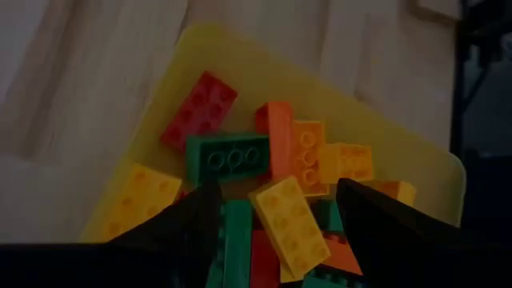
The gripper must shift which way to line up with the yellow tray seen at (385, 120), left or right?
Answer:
Right, no doubt.
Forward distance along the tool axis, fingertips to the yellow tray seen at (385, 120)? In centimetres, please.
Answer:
Still 18.3 cm.
